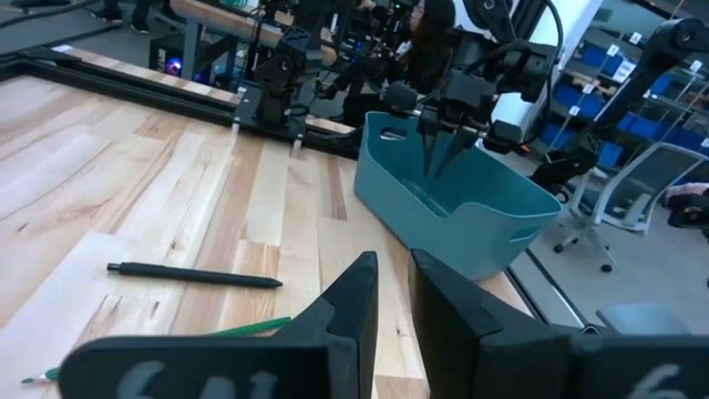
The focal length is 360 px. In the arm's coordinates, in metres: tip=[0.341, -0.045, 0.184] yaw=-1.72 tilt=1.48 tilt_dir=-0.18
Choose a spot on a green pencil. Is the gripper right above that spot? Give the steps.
Green pencil: at (48, 376)
Spot straight below the gripper: below the image
Error right in the image: about -0.149 m
Error up in the image: about 0.059 m
Image right, in the arm's axes = (cos(yaw), sin(yaw)) = (cos(-1.72), sin(-1.72)) = (-0.149, -0.989)
Image up, in the arm's axes = (-sin(yaw), cos(yaw)) = (0.989, -0.149)
Move = error right * image right + error up * image up = -0.149 * (-0.149, -0.989) + 0.059 * (0.989, -0.149) = (0.081, 0.139) m
Goal = tip + move = (0.341, -0.045) + (0.081, 0.139) = (0.422, 0.094) m
Distance to move = sqrt(0.081^2 + 0.139^2) = 0.161 m
Lined up (within 0.02 m)? 0.161 >= 0.02, so no
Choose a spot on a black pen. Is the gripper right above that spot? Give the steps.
Black pen: at (129, 267)
Spot straight below the gripper: below the image
Error right in the image: about -0.157 m
Error up in the image: about 0.157 m
Image right, in the arm's axes = (cos(yaw), sin(yaw)) = (cos(-1.72), sin(-1.72)) = (-0.149, -0.989)
Image up, in the arm's axes = (-sin(yaw), cos(yaw)) = (0.989, -0.149)
Move = error right * image right + error up * image up = -0.157 * (-0.149, -0.989) + 0.157 * (0.989, -0.149) = (0.179, 0.132) m
Goal = tip + move = (0.341, -0.045) + (0.179, 0.132) = (0.520, 0.087) m
Distance to move = sqrt(0.179^2 + 0.132^2) = 0.222 m
Lined up (within 0.02 m)? 0.222 >= 0.02, so no
